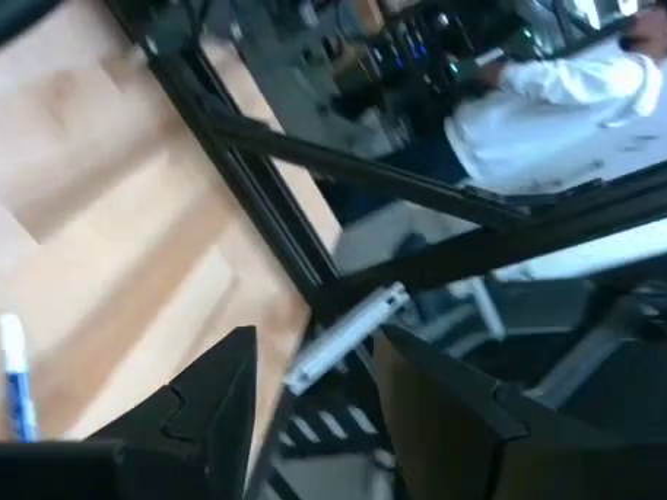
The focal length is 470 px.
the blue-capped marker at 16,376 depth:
247 millimeters
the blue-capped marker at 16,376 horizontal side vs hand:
Left
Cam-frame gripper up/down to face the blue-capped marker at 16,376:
Down
